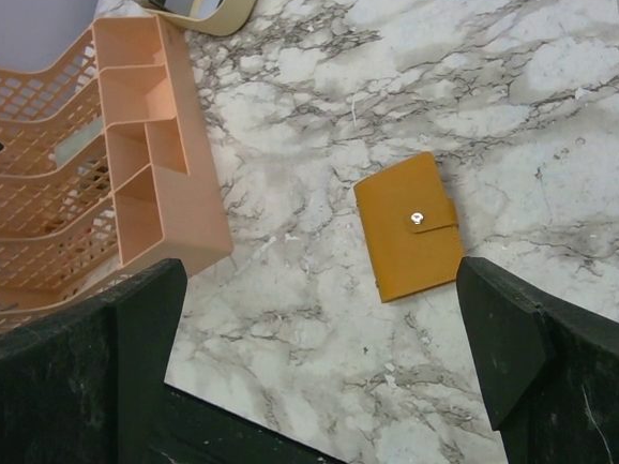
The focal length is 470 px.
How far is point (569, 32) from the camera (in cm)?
35.2
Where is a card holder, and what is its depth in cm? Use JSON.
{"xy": [407, 209], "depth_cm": 37.3}
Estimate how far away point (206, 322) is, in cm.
48.8
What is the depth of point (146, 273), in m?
0.126
